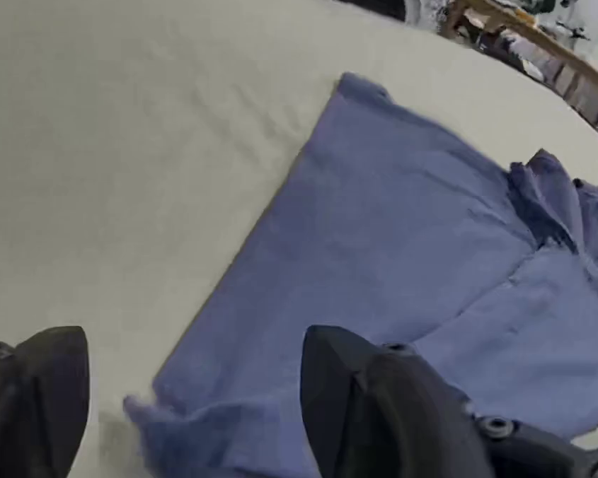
Q1. How much distance separates the camera from point [335, 211] (mm)? A rough figure will do.
A1. 308

Q2. I want to know how far point [374, 271] is from the camera. Answer in mm. A rough figure will do.
A2. 285

Q3. What is the depth value of point [497, 48] (mm)? A rough figure will do.
A3. 4047

Q4. point [461, 83] or point [359, 193] nearer to camera
A4. point [359, 193]

Q5. What's the distance between point [497, 48] and point [335, 211] (mm)? A rough figure will do.
A5. 4857

Q6. Point [359, 193] and point [274, 191]: distance (mm)? A rough figure will do.
A6. 77

